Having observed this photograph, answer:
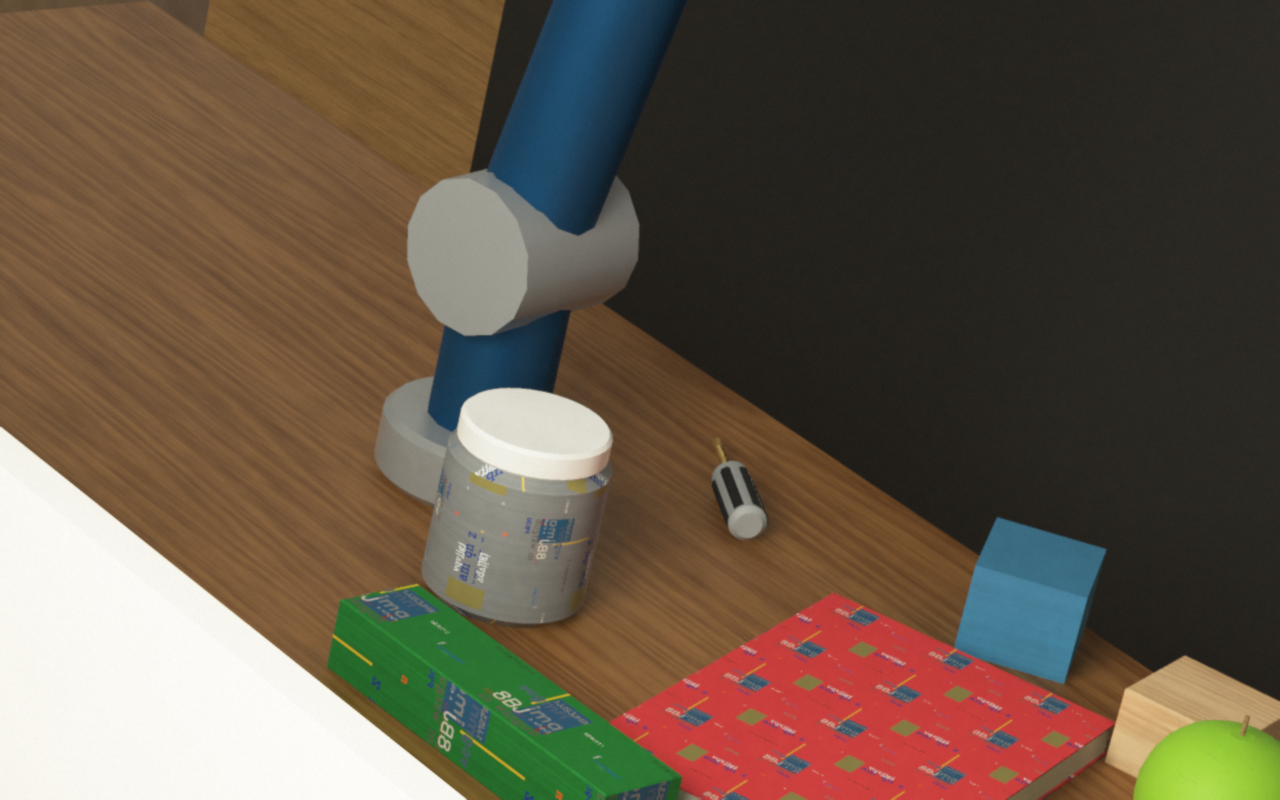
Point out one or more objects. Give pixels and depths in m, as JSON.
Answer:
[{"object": "jar", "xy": [518, 508], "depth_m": 2.341}, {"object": "box", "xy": [486, 704], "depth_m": 2.213}]

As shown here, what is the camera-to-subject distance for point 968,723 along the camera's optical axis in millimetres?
2342

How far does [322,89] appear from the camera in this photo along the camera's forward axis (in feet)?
16.669

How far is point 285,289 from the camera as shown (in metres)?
2.699

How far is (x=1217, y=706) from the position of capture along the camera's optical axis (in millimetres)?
2360

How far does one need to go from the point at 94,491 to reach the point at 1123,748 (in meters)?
0.535

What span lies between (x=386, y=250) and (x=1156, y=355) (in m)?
0.475

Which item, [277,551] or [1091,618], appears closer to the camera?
[277,551]

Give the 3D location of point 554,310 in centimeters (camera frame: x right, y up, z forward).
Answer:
(-4.4, 4.6, 245.7)

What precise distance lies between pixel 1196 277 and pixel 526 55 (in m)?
0.626

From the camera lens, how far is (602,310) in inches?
108.88

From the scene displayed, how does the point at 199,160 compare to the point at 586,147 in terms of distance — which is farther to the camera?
the point at 199,160

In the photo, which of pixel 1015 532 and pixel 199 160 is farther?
pixel 199 160

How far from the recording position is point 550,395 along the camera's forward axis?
239.8cm

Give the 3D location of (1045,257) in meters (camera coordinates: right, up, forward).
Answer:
(0.250, 0.088, 2.940)

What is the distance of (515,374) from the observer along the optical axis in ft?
8.097

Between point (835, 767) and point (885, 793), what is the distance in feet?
0.095

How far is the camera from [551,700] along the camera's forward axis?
223.0 cm
